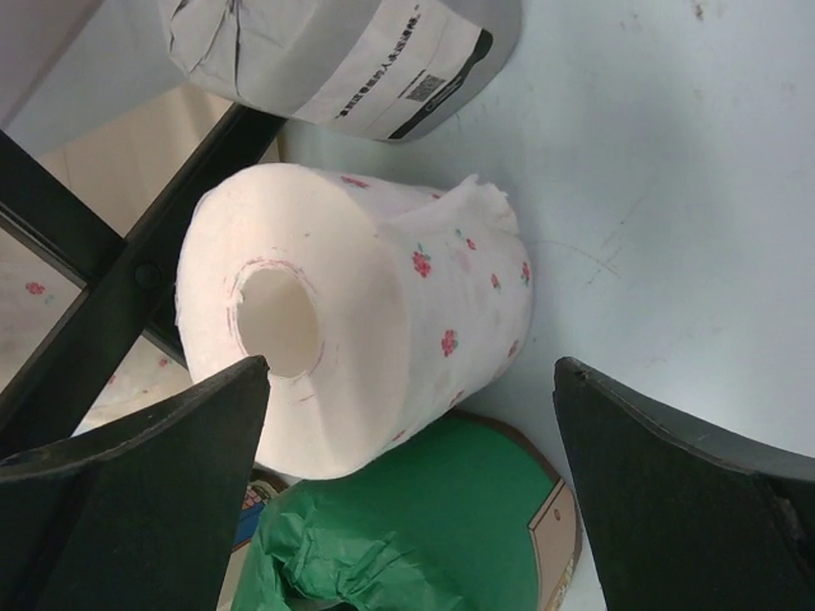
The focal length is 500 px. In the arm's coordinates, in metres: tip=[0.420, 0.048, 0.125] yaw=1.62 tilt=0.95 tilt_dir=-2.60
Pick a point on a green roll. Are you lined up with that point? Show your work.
Green roll: pixel (456, 522)
Spot straight below the gripper: (412, 363)
Error right in the picture ~ 0.004 m
Error up in the picture ~ -0.058 m
Picture right, in the arm's axes = (cos(yaw), sin(yaw)) = (cos(1.62), sin(1.62)) = (-0.049, 0.999)
Picture up, in the arm's axes = (-sin(yaw), cos(yaw)) = (-0.999, -0.049)
Move = error right * picture right + error up * picture up = 0.004 * (-0.049, 0.999) + (-0.058) * (-0.999, -0.049) = (0.058, 0.007) m
New position = tip + move = (0.420, 0.048) + (0.058, 0.007) = (0.478, 0.055) m
Distance to move = sqrt(0.058**2 + 0.007**2) = 0.058 m
Lined up (within 0.02 m)? 0.058 >= 0.02, so no
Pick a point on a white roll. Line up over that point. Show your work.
White roll: pixel (380, 293)
Spot straight below the gripper: (412, 363)
Error right in the picture ~ -0.005 m
Error up in the picture ~ 0.021 m
Picture right, in the arm's axes = (cos(yaw), sin(yaw)) = (cos(1.62), sin(1.62)) = (-0.049, 0.999)
Picture up, in the arm's axes = (-sin(yaw), cos(yaw)) = (-0.999, -0.049)
Move = error right * picture right + error up * picture up = -0.005 * (-0.049, 0.999) + 0.021 * (-0.999, -0.049) = (-0.021, -0.006) m
New position = tip + move = (0.420, 0.048) + (-0.021, -0.006) = (0.399, 0.042) m
Distance to move = sqrt((-0.021)**2 + (-0.006)**2) = 0.022 m
Lined up before the move (within 0.02 m)? 0.022 >= 0.02, so no
